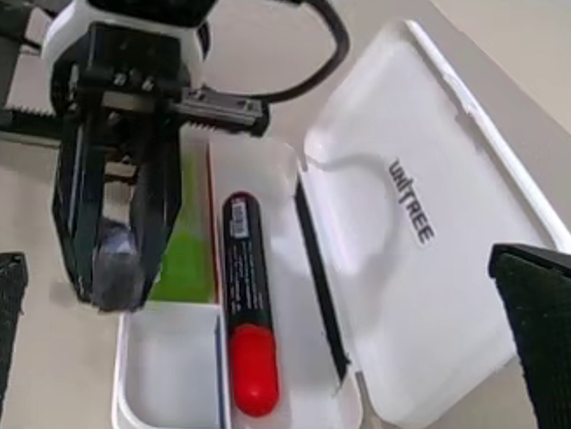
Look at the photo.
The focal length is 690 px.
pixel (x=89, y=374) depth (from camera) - 25.3 cm.
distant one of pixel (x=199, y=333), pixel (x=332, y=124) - Pixel (x=332, y=124).
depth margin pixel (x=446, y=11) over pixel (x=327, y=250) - 35.2 cm.
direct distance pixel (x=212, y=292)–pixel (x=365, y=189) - 8.8 cm.
